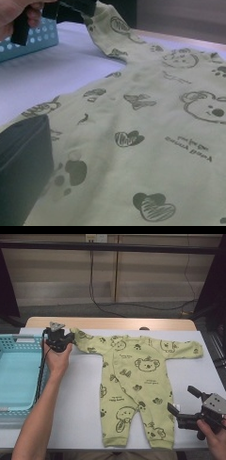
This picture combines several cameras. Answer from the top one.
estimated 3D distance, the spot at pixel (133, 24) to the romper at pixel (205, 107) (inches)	49.8
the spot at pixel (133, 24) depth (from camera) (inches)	56.9
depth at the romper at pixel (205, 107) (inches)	11.2
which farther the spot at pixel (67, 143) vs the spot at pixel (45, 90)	spot at pixel (45, 90)
